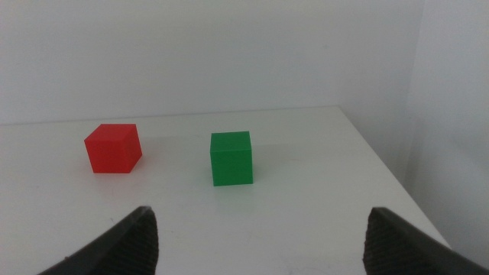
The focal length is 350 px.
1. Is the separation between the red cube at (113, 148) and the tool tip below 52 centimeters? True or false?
true
